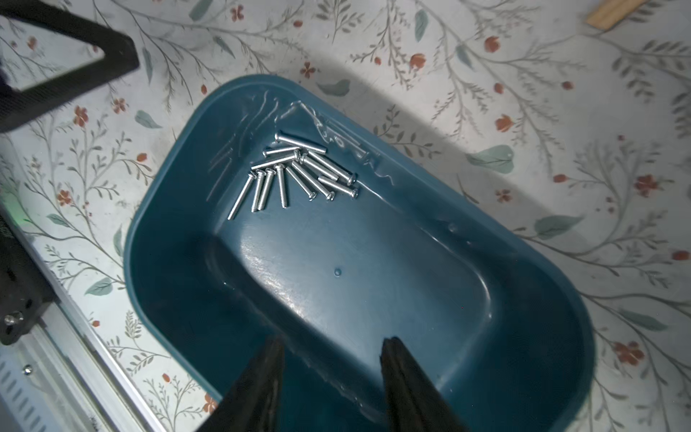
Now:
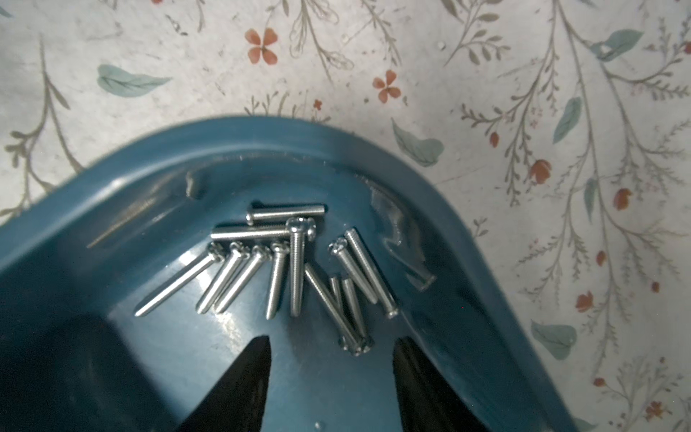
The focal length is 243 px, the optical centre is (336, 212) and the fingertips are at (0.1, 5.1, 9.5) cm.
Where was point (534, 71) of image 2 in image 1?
[384, 14]
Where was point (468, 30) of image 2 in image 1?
[337, 20]
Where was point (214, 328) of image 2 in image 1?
[262, 219]
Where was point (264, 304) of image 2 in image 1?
[280, 200]
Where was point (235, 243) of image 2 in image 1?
[261, 169]
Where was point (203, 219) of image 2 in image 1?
[245, 163]
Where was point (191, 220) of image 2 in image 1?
[239, 167]
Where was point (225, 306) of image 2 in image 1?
[264, 205]
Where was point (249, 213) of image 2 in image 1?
[264, 152]
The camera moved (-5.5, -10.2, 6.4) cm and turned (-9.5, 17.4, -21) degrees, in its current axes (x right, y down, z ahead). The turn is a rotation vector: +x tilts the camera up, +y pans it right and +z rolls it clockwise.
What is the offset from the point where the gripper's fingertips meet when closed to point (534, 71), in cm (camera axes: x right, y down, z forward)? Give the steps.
In image 1: (384, 14)
Lens distortion: small
Without the rotation = (384, 14) rotated by (9.5, -17.4, 21) degrees = (394, -26)
Parallax in x = 394 - 534 = -140 px
Pixels from centre = 394 - 336 = 58 px
Depth = (focal length * move right - pixels from centre * move ahead) / parallax = (243 * (-5.5) - 58 * 6.4) / (-140) = (-1336.5 - 371.2) / (-140) = -1707.7 / (-140) = 12.2 cm
Right of the camera ≈ 10.0 cm
Down from the camera ≈ -6.6 cm
Offset = (right, down, depth) - fingertips = (10.0, -6.6, 12.2) - (0.1, 5.1, 9.5) = (9.9, -11.7, 2.7) cm
Is that point where the fingertips would close? no
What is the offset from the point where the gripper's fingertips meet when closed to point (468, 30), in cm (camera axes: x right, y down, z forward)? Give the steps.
In image 1: (337, 20)
Lens distortion: small
Without the rotation = (337, 20) rotated by (9.5, -17.4, 21) degrees = (347, -53)
Parallax in x = 347 - 468 = -121 px
Pixels from centre = 347 - 336 = 11 px
Depth = (focal length * move right - pixels from centre * move ahead) / parallax = (243 * (-5.5) - 11 * 6.4) / (-121) = (-1336.5 - 70.4) / (-121) = -1406.9 / (-121) = 11.6 cm
Right of the camera ≈ 6.3 cm
Down from the camera ≈ -8.1 cm
Offset = (right, down, depth) - fingertips = (6.3, -8.1, 11.6) - (0.1, 5.1, 9.5) = (6.2, -13.2, 2.1) cm
Is that point where the fingertips would close? no
